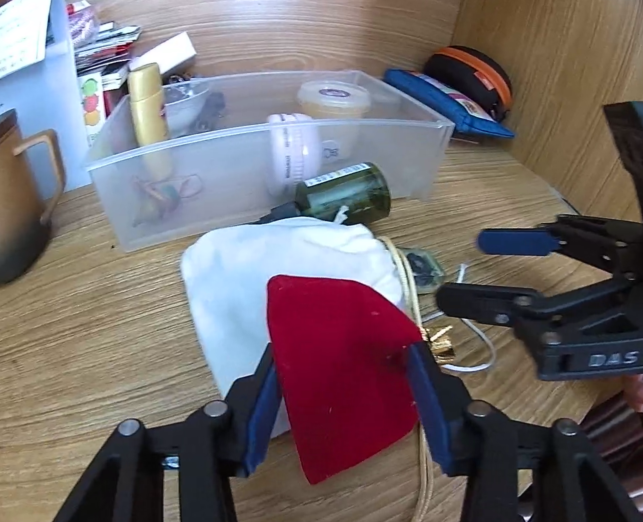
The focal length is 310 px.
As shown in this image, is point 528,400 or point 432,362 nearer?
point 432,362

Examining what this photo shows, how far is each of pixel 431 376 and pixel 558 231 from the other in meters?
0.14

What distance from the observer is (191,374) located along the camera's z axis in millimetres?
136

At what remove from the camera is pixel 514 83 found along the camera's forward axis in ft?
1.13

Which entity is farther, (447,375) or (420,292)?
(420,292)

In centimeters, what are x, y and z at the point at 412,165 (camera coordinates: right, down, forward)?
(7.0, -7.6, 22.8)

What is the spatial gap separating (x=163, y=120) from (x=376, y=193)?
0.19 metres

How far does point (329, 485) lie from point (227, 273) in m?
0.11

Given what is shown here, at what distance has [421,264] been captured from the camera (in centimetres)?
17.9

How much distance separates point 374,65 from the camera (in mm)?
424

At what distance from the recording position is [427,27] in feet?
1.28

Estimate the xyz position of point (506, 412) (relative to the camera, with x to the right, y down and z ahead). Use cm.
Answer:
(9.9, 8.2, 13.0)

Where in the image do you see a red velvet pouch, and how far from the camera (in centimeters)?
[344,349], 11.1 centimeters

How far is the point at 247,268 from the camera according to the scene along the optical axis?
14.1 cm

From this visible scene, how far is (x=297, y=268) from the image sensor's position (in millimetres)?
134

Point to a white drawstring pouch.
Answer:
[269, 269]

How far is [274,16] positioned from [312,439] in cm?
45.4

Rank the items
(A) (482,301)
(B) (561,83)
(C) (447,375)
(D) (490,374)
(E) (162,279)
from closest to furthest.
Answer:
(C) (447,375) < (A) (482,301) < (D) (490,374) < (E) (162,279) < (B) (561,83)

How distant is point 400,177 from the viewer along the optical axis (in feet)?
0.77
